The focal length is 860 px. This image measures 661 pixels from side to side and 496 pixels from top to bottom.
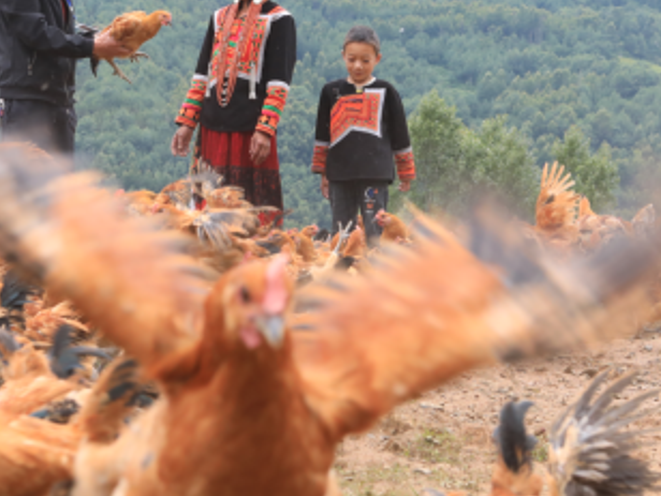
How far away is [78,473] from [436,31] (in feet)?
227

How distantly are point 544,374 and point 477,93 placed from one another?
180ft

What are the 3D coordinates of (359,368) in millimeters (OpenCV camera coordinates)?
(75, 332, 2423)

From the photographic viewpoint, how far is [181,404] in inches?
88.8

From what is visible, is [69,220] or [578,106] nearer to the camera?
[69,220]

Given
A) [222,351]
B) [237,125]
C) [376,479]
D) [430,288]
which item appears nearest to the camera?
[222,351]

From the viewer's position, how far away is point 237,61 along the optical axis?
23.7ft

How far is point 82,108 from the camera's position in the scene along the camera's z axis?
2352 cm

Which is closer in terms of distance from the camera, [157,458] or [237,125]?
[157,458]

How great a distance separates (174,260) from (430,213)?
3.72 feet

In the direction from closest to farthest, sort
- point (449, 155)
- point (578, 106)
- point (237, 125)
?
point (237, 125)
point (449, 155)
point (578, 106)

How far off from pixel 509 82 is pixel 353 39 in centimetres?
5753

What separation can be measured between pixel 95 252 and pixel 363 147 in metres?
5.98

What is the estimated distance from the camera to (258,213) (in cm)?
725

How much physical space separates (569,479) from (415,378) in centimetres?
210

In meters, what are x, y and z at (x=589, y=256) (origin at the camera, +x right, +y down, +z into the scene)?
(0.81, 0.02, 2.84)

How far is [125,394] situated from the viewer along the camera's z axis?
10.2ft

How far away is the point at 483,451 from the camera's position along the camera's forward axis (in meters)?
6.19

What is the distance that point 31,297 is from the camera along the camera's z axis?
18.8ft

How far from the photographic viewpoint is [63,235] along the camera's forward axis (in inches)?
94.9

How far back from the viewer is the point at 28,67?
611 centimetres

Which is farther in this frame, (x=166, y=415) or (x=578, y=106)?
(x=578, y=106)

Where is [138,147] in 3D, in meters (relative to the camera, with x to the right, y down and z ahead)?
(-4.55, -2.39, 19.79)
